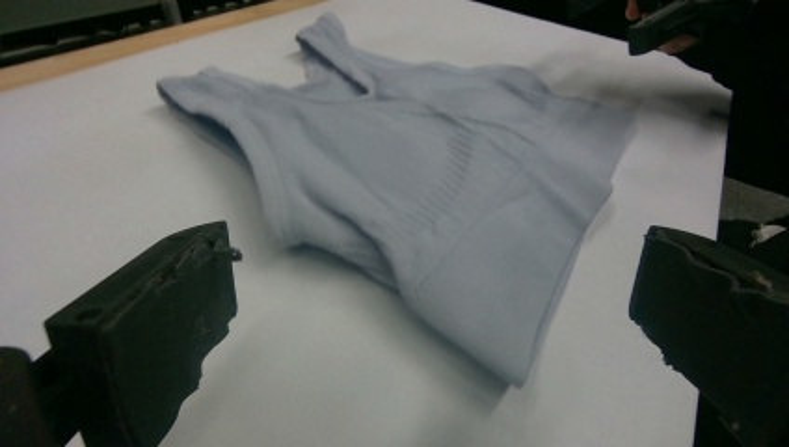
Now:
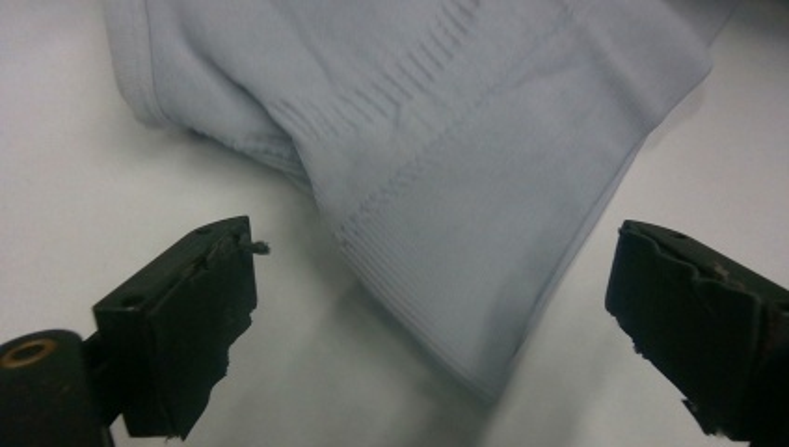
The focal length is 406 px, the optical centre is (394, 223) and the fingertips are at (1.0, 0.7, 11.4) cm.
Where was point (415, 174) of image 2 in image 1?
[452, 258]
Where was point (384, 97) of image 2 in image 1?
[424, 218]
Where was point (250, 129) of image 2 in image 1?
[348, 240]
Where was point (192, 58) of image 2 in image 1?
[309, 203]
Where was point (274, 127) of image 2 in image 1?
[364, 238]
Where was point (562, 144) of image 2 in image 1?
[533, 238]
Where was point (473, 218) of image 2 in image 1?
[489, 283]
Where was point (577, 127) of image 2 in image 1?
[540, 228]
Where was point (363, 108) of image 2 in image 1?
[414, 224]
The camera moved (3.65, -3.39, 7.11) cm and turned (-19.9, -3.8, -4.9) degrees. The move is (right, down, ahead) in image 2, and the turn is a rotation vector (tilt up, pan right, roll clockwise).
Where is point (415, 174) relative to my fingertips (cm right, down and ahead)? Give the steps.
Same point in image 1: (452, 258)
Lens distortion: small
With the camera's turn undone = (452, 258) rotated by (19.9, 3.8, 4.9) degrees = (485, 120)
Disparity in x = 485 - 415 = 70 px
Pixels from centre = 485 - 394 = 91 px
Depth = (focal length · move right - pixels from centre · move ahead) / disparity = (406 · 3.65 - 91 · 7.11) / 70 = (1481.9 - 647.01) / 70 = 834.89 / 70 = 11.9 cm
Right of the camera = (x - centre x) · depth / focal length = (415 - 394) · 11.9 / 406 = 0.6 cm
Down from the camera = (y - centre y) · depth / focal length = (174 - 223) · 11.9 / 406 = -1.4 cm
From the fingertips = (right, down, depth) - fingertips = (0.6, -1.4, 11.9) - (1.0, 0.7, 11.4) = (-0.4, -2.1, 0.5) cm
Between the fingers? no
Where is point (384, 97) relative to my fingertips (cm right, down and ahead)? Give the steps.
Same point in image 1: (424, 218)
Lens distortion: small
With the camera's turn undone = (424, 218) rotated by (19.9, 3.8, 4.9) degrees = (461, 74)
Disparity in x = 461 - 384 = 77 px
Pixels from centre = 461 - 394 = 67 px
Depth = (focal length · move right - pixels from centre · move ahead) / disparity = (406 · 3.65 - 67 · 7.11) / 77 = (1481.9 - 476.37) / 77 = 1005.53 / 77 = 13.1 cm
Right of the camera = (x - centre x) · depth / focal length = (384 - 394) · 13.1 / 406 = -0.3 cm
Down from the camera = (y - centre y) · depth / focal length = (97 - 223) · 13.1 / 406 = -4.1 cm
From the fingertips = (right, down, depth) - fingertips = (-0.3, -4.1, 13.1) - (1.0, 0.7, 11.4) = (-1.3, -4.8, 1.7) cm
Between the fingers? no
